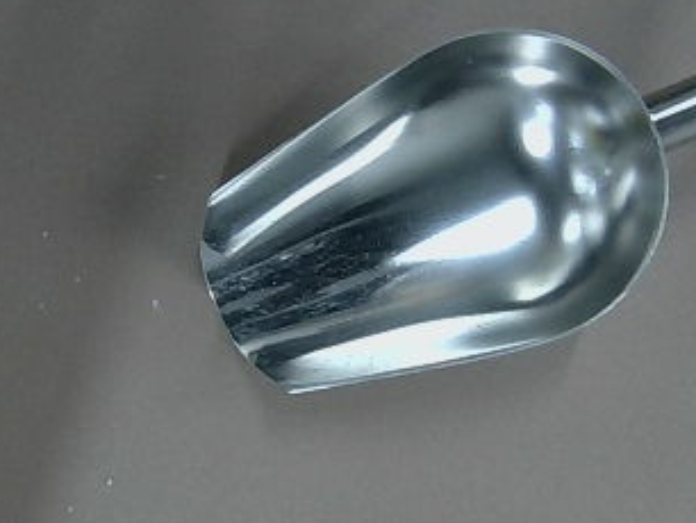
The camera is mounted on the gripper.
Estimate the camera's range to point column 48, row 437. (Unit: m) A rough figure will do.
Approx. 0.35 meters
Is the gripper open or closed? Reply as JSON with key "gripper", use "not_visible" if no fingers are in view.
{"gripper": "not_visible"}
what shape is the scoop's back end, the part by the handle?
It's rounded, like a deep bowl.
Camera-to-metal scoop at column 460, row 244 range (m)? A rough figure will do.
Approx. 0.34 meters
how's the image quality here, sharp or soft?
A bit soft and low-res
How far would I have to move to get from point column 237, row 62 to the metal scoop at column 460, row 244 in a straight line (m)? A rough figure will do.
Approx. 0.10 meters
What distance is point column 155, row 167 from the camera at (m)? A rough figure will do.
Approx. 0.35 meters
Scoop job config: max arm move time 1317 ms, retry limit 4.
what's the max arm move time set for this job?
1317 ms
